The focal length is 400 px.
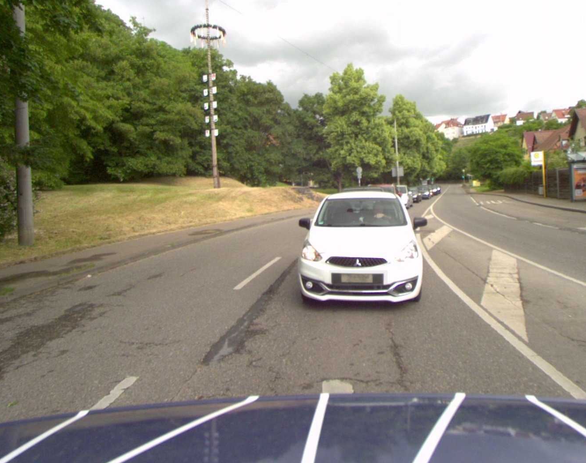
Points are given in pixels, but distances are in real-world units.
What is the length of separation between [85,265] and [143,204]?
41.7ft

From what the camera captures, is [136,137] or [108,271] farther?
[136,137]

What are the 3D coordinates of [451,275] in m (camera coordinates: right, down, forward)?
(2.94, 0.80, 7.28)

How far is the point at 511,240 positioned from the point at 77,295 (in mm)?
10704

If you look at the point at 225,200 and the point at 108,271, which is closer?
the point at 108,271

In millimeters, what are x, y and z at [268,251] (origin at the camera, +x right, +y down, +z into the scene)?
(-616, 510, 11114)

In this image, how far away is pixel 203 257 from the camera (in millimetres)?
10523

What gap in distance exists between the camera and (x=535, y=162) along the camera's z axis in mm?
27872

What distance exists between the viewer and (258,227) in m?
17.0

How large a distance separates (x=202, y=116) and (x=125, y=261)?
3296 centimetres

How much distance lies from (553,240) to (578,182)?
13.6 m

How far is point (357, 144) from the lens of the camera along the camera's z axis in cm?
4330

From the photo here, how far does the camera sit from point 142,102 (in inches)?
1421

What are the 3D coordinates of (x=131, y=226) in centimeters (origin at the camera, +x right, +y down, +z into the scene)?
(-583, -24, 1530)

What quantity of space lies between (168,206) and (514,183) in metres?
35.6

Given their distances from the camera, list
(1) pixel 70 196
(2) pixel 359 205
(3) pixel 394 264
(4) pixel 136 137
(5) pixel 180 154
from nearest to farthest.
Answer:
(3) pixel 394 264 < (2) pixel 359 205 < (1) pixel 70 196 < (4) pixel 136 137 < (5) pixel 180 154

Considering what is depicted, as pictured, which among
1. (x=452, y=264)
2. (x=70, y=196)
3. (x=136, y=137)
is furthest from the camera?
(x=136, y=137)

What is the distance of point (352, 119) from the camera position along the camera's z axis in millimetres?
42877

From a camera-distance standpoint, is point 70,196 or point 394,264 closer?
point 394,264

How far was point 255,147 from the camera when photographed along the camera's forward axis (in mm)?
71141

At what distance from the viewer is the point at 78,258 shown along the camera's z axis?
10.6 meters

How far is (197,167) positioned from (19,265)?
3647 centimetres

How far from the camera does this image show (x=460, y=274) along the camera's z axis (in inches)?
287
